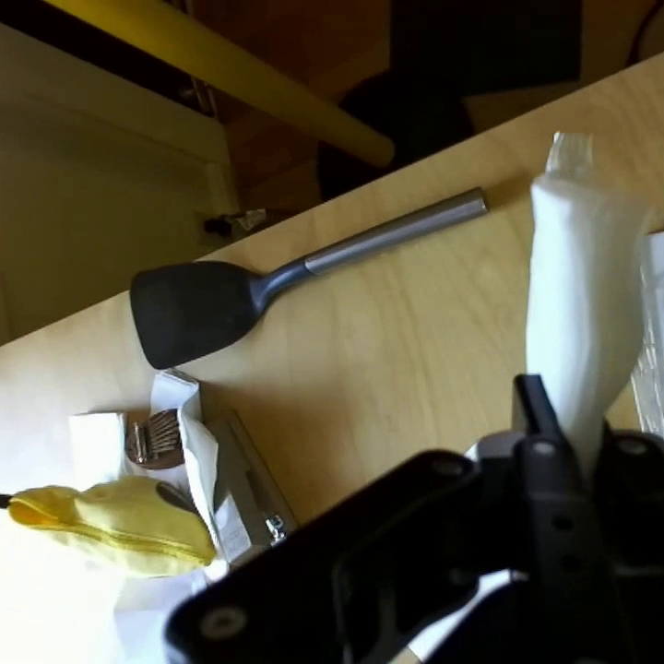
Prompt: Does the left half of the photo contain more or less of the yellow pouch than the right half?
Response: More

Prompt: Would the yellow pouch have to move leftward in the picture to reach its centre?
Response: No

